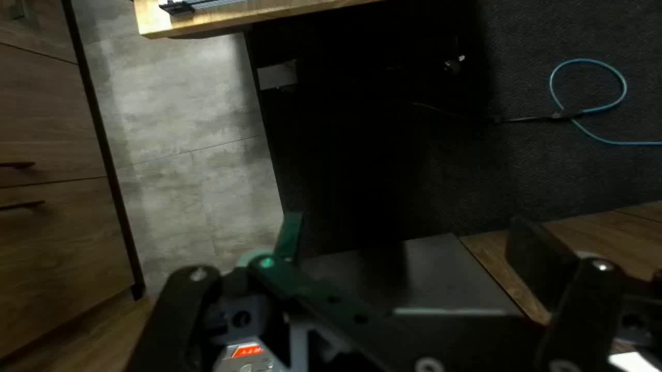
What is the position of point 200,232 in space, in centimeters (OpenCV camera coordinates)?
(-47.3, 16.1, 135.2)

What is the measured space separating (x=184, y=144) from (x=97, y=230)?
38.0cm

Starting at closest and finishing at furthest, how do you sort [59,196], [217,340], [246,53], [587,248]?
1. [217,340]
2. [587,248]
3. [59,196]
4. [246,53]

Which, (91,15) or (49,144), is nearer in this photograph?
(49,144)

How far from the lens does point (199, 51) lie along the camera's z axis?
1276mm

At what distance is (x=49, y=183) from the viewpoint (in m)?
1.03

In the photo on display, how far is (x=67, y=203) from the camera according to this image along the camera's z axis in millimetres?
1077

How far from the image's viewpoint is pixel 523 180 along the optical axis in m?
1.14

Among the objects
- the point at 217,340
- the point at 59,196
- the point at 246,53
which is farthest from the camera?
the point at 246,53

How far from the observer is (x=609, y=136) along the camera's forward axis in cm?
109.4

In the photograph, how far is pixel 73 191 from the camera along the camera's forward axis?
43.69 inches

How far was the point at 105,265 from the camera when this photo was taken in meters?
1.17

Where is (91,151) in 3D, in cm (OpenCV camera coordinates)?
(-78.0, -11.8, 122.6)

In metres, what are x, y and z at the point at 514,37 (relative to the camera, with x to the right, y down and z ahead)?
(0.524, -0.434, 1.099)

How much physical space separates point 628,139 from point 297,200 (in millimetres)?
991

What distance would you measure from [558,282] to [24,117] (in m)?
1.26

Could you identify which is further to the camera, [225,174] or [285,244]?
[225,174]

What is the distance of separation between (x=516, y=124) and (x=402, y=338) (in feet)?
3.90

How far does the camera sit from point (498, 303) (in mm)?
651

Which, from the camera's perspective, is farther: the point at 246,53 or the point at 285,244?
the point at 246,53

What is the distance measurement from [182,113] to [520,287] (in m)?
1.14

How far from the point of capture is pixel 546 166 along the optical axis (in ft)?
3.69

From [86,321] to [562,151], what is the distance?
143.6cm
